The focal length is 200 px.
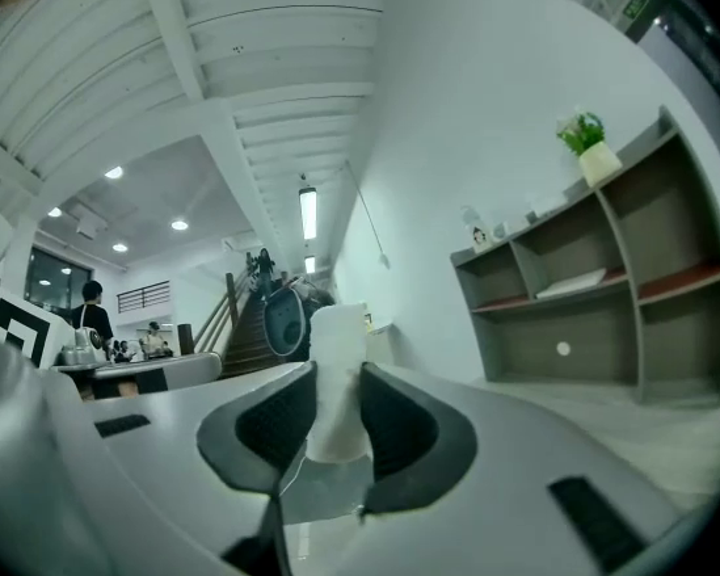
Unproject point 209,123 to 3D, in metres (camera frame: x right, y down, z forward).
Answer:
(-0.980, -1.081, 0.829)

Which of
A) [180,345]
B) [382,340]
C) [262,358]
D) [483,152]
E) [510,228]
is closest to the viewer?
[510,228]

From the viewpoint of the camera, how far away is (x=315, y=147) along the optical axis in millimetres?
1630

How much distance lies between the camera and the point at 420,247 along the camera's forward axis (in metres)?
1.25

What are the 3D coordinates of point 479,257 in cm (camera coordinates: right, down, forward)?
(49.4, -11.6, 75.9)

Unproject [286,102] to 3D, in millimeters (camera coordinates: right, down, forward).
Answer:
(-531, -1417, 1082)

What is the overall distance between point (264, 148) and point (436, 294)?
1873mm

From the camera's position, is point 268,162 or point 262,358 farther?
point 262,358

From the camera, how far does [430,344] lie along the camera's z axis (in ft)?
4.66

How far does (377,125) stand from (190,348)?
316.4cm

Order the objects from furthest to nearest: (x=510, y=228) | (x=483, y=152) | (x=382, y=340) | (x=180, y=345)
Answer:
(x=180, y=345) > (x=382, y=340) > (x=483, y=152) > (x=510, y=228)

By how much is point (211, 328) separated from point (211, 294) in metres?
0.77

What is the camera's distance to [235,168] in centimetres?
129.5

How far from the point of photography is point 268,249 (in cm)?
296.4

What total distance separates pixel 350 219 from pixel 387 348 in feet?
5.29

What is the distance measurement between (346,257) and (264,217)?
1.38 meters

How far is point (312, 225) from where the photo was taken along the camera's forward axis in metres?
2.42

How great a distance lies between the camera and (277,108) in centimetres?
109.7

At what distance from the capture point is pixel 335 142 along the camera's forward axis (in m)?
1.65

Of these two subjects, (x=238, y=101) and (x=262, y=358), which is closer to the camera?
(x=238, y=101)

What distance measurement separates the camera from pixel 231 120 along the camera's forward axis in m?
0.94

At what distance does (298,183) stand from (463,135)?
6.190ft

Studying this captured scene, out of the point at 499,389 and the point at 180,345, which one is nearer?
the point at 499,389
